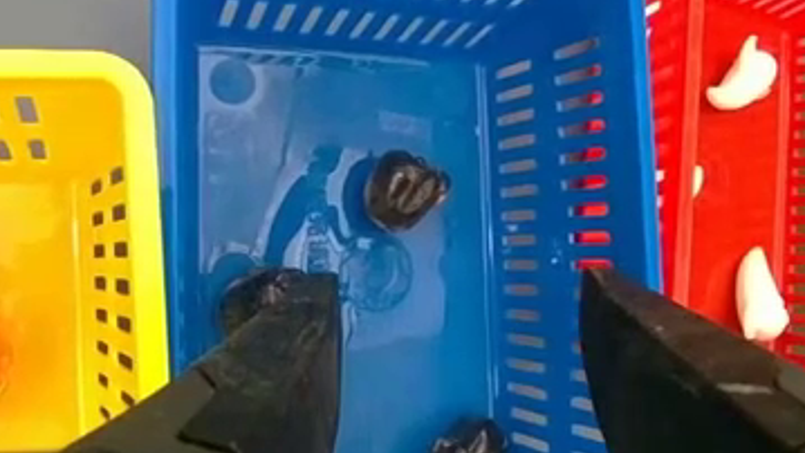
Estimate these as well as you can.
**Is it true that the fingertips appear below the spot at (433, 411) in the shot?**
No.

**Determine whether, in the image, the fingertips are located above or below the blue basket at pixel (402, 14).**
Below.

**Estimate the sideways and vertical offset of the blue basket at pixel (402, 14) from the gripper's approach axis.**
0.006 m left, 0.033 m up.

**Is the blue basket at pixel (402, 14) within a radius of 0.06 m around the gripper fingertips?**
No.

